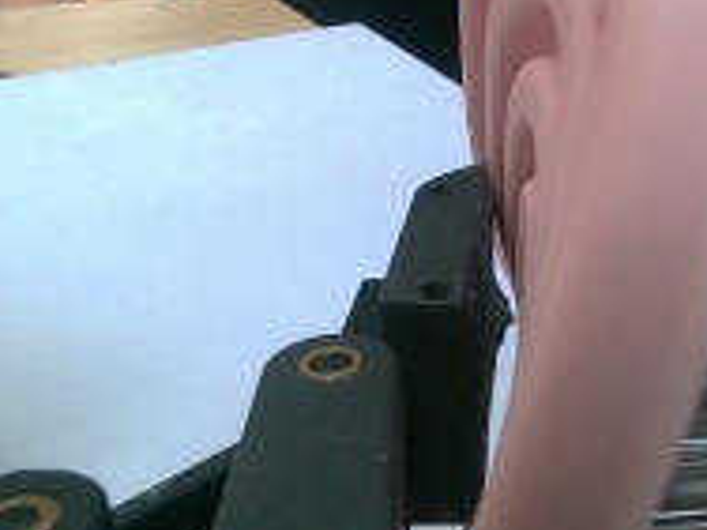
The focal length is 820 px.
Estimate the distance that separates the point at [31, 201] and the point at [148, 182]. (Unit: centimetres) No need to be exact. Say it as you would aloud.

five centimetres

camera distance: the point at [246, 325] less than the point at [148, 182]?

yes

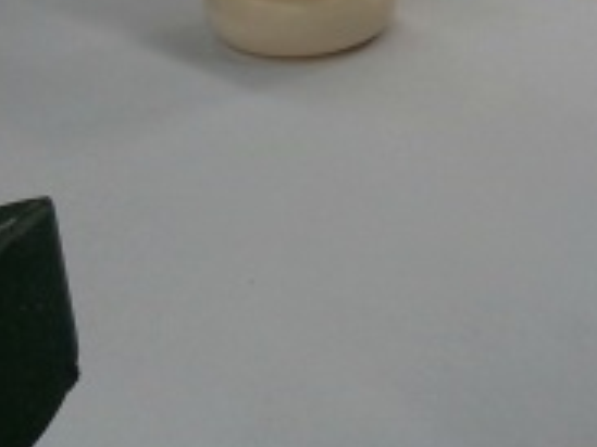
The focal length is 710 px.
Estimate the distance that separates the point at [190, 73] and the point at [386, 223]. (Unit: centimetres) No need to be exact. Say it as you would aloud.

sixteen centimetres

camera distance: the point at [367, 184] less than the point at [523, 396]?

no

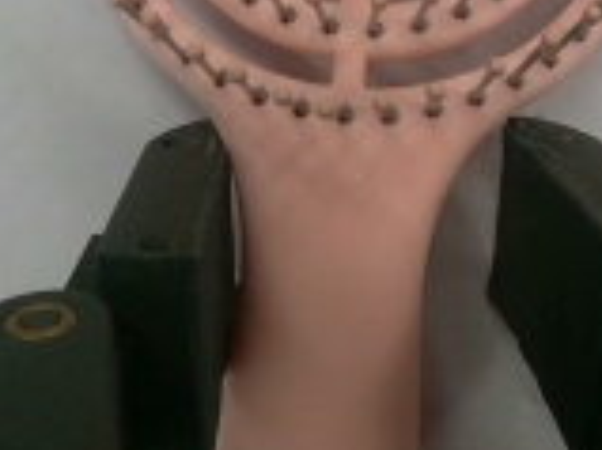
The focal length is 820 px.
Estimate the distance that separates the point at [452, 168] and the point at [183, 429]. (Unit: centimetres) No need to be exact. Say it as you would aloud.

four centimetres

camera distance: the point at [96, 395] less than the point at [550, 47]?

yes

